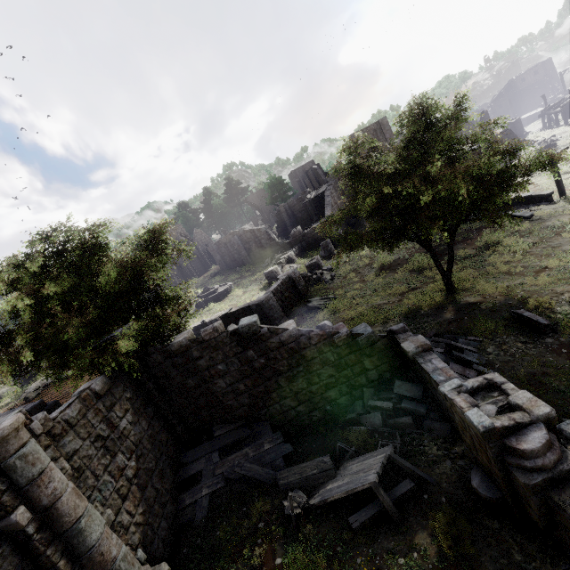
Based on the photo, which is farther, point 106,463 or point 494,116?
point 494,116

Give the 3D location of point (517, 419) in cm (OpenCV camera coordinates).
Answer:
(426, 248, 523)

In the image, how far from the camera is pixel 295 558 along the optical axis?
6.82 meters

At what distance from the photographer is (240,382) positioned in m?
10.4

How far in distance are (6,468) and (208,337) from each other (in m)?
5.52

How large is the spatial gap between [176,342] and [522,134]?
199 feet

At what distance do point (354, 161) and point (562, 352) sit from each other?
1075 cm

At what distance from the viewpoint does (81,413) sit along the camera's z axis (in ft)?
24.6

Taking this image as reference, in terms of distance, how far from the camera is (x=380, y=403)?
9961mm

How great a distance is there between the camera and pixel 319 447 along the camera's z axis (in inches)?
393

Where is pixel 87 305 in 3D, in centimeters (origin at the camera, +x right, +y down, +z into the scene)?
(-923, 94, 1333)

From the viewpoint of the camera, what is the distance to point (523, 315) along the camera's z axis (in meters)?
11.0

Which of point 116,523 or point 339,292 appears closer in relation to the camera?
point 116,523

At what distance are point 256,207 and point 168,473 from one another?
200ft

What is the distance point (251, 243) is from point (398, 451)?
37.1m

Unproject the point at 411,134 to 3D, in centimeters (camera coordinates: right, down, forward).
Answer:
(563, -671, 1273)

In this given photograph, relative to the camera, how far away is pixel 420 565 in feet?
19.2

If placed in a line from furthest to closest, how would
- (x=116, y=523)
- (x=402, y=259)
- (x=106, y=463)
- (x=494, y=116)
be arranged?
1. (x=494, y=116)
2. (x=402, y=259)
3. (x=106, y=463)
4. (x=116, y=523)

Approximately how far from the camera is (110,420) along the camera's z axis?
8227mm

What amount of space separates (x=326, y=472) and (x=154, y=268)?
30.6 ft

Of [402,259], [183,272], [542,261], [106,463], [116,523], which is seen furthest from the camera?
[183,272]

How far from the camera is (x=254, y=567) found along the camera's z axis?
694cm
